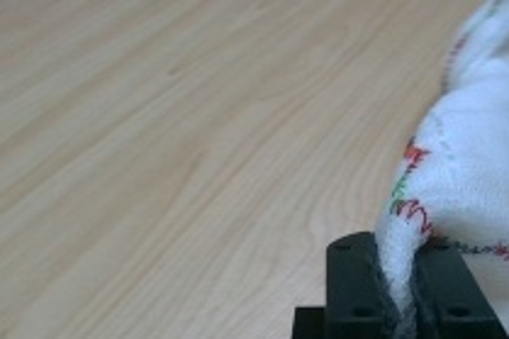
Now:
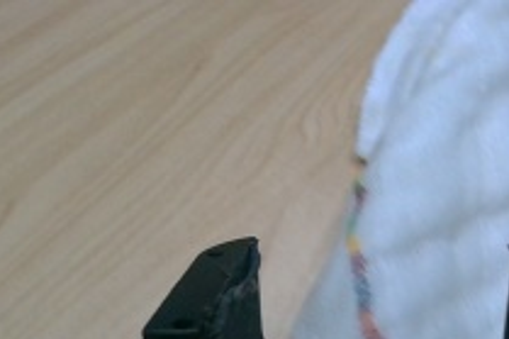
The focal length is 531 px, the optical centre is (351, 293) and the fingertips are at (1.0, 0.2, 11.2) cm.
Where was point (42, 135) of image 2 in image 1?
[35, 252]
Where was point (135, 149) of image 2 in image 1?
[132, 264]
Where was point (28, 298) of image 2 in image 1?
out of view
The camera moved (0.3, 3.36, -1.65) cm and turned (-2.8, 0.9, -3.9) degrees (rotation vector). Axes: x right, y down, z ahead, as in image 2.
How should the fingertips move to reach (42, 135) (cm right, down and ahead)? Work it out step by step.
Match in image 1: (35, 252)
Lens distortion: small
Without the rotation = (35, 252) rotated by (2.8, -0.9, 3.9) degrees = (26, 203)
Disparity in y = 203 - 135 = 68 px
Pixels from centre = 203 - 293 = -90 px
Depth = (focal length × move down - pixels from centre × move ahead) / disparity = (531 × 3.36 - (-90) × (-1.65)) / 68 = (1784.16 - 148.5) / 68 = 1635.66 / 68 = 24.1 cm
Right of the camera = (x - centre x) × depth / focal length = (42 - 351) × 24.1 / 531 = -14.0 cm
Down from the camera = (y - centre y) × depth / focal length = (135 - 293) × 24.1 / 531 = -7.2 cm
From the fingertips = (right, down, depth) - fingertips = (-14.0, -7.2, 24.1) - (1.0, 0.2, 11.2) = (-15.0, -7.4, 12.9) cm
Between the fingers? no
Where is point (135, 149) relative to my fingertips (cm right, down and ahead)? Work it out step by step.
Match in image 1: (132, 264)
Lens distortion: small
Without the rotation = (132, 264) rotated by (2.8, -0.9, 3.9) degrees = (125, 222)
Disparity in y = 222 - 149 = 73 px
Pixels from centre = 222 - 293 = -71 px
Depth = (focal length × move down - pixels from centre × move ahead) / disparity = (531 × 3.36 - (-71) × (-1.65)) / 73 = (1784.16 - 117.15) / 73 = 1667.01 / 73 = 22.8 cm
Right of the camera = (x - centre x) × depth / focal length = (135 - 351) × 22.8 / 531 = -9.3 cm
Down from the camera = (y - centre y) × depth / focal length = (149 - 293) × 22.8 / 531 = -6.2 cm
From the fingertips = (right, down, depth) - fingertips = (-9.3, -6.2, 22.8) - (1.0, 0.2, 11.2) = (-10.3, -6.4, 11.6) cm
Between the fingers? no
